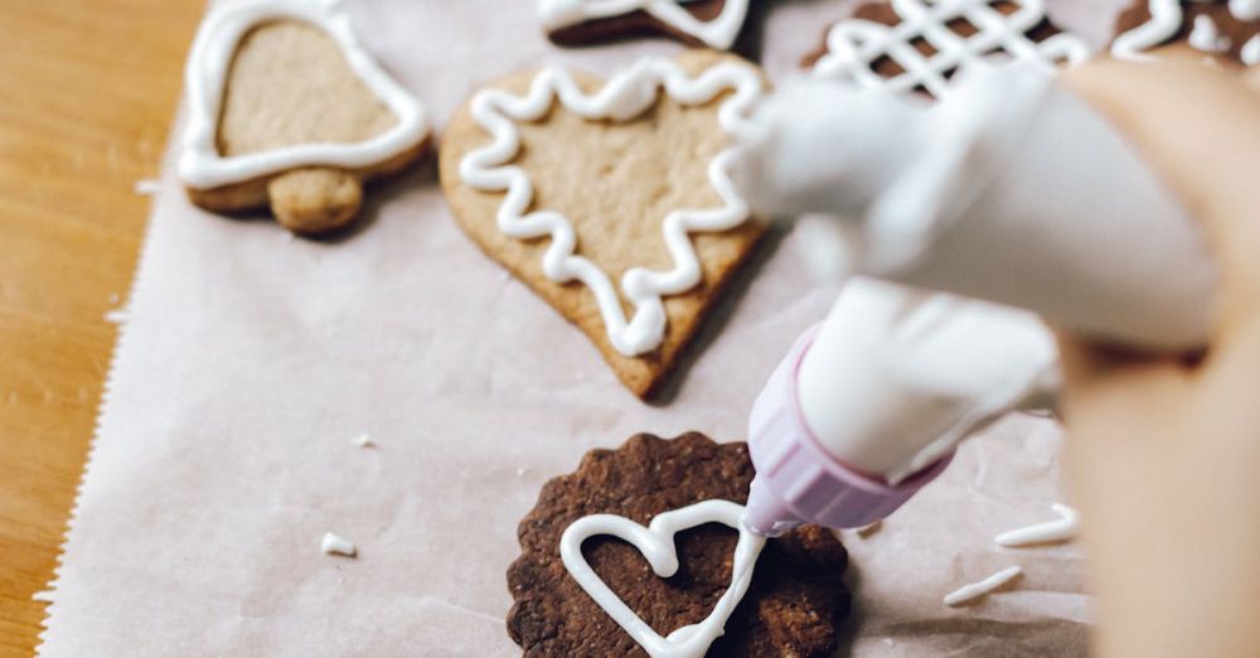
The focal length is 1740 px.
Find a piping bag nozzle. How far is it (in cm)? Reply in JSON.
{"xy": [809, 465], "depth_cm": 29.3}
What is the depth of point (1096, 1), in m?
0.46
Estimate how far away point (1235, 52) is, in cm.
44.4
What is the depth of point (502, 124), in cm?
43.0
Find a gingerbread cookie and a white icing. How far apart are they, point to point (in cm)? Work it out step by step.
Gingerbread cookie: at (611, 197), depth: about 42.2 cm
White icing: at (561, 230), depth: about 41.3 cm
Gap in the image plane: about 1.5 cm
Depth gap = 42.2 - 41.3 = 0.9 cm
Total distance = sqrt(gap in the image plane^2 + depth gap^2) = sqrt(1.5^2 + 0.9^2) = 1.7 cm
